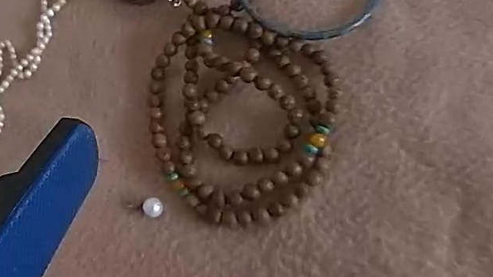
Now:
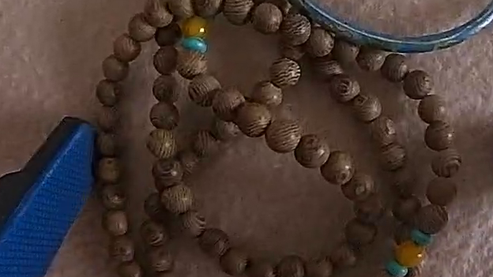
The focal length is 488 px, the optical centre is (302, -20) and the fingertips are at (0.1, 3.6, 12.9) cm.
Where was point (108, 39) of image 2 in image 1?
[160, 46]
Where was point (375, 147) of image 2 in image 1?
[298, 88]
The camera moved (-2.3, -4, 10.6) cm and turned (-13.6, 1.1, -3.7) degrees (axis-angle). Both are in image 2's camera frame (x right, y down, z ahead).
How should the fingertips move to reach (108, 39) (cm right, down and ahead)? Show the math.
Same point in image 1: (160, 46)
Lens distortion: large, but it has little effect on this depth
Corrected for the turn = (160, 46) rotated by (13.6, -1.1, 3.7) degrees = (150, -80)
Parallax in y = -80 − 39 = -119 px
Pixels from centre = -80 − (-20) = -60 px
Depth = (focal length × move down − pixels from centre × move ahead) / parallax = (488 × (-4) − (-60) × 10.6) / (-119) = (-1952 − (-636)) / (-119) = -1316 / (-119) = 11.1 cm
Right of the camera ≈ -4.7 cm
Down from the camera ≈ 1.4 cm
From the fingertips = (right, down, depth) − fingertips = (-4.7, 1.4, 11.1) − (0.1, 3.6, 12.9) = (-4.8, -2.2, -1.8) cm
Is that point where the fingertips would close? no
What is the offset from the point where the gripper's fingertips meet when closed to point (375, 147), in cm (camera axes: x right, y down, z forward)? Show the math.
Same point in image 1: (298, 88)
Lens distortion: small
Corrected for the turn = (298, 88) rotated by (13.6, -1.1, 3.7) degrees = (286, -30)
Parallax in y = -30 − 147 = -177 px
Pixels from centre = -30 − (-20) = -10 px
Depth = (focal length × move down − pixels from centre × move ahead) / parallax = (488 × (-4) − (-10) × 10.6) / (-177) = (-1952 − (-106)) / (-177) = -1846 / (-177) = 10.4 cm
Right of the camera ≈ 1.6 cm
Down from the camera ≈ 3.8 cm
From the fingertips = (right, down, depth) − fingertips = (1.6, 3.8, 10.4) − (0.1, 3.6, 12.9) = (1.5, 0.2, -2.5) cm
Is that point where the fingertips would close? yes
